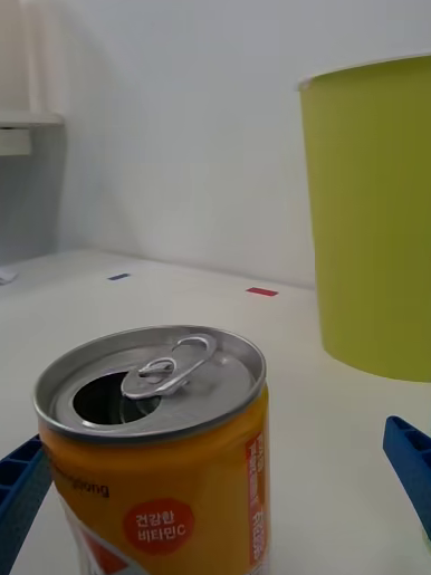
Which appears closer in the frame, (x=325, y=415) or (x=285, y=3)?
(x=325, y=415)

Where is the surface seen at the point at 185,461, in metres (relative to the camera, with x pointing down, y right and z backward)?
(0.031, -0.005, -0.077)

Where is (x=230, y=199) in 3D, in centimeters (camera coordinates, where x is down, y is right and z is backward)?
(-12.6, 2.2, -63.7)

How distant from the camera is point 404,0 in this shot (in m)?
0.417

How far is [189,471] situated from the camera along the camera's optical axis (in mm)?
78

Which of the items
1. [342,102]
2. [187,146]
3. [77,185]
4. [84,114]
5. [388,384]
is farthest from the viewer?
[77,185]

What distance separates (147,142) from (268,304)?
0.366 meters

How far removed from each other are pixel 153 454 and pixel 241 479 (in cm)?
2.1

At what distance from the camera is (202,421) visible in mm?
79

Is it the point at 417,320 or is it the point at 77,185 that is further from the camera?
the point at 77,185

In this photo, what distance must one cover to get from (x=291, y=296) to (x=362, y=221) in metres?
0.246

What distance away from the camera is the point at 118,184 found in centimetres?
81.0

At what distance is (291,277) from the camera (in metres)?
0.601

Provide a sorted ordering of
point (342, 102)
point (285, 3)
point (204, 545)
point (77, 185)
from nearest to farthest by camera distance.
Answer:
1. point (204, 545)
2. point (342, 102)
3. point (285, 3)
4. point (77, 185)

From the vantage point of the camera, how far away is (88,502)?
3.16 inches

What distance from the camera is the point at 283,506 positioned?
228 millimetres

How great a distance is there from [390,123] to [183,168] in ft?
1.445

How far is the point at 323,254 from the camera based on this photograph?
370 mm

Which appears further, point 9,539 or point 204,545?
point 9,539

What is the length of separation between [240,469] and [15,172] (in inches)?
44.97

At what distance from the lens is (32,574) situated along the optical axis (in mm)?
199

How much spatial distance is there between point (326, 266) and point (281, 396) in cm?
11.6

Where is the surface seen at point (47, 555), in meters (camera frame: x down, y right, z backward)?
(0.131, -0.082, -0.208)
